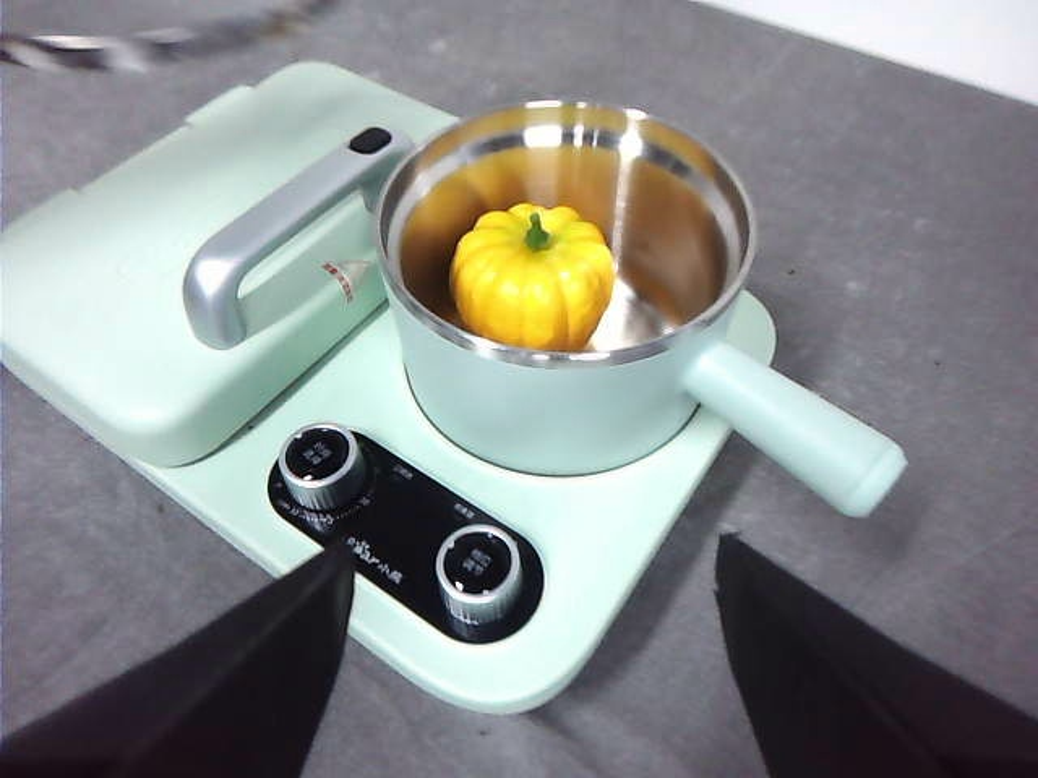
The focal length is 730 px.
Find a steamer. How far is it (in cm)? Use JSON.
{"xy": [544, 406], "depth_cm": 28.5}
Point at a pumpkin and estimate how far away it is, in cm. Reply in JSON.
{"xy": [532, 276], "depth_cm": 33.4}
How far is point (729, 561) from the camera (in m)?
0.115
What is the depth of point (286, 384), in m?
0.349
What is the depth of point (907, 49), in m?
0.633
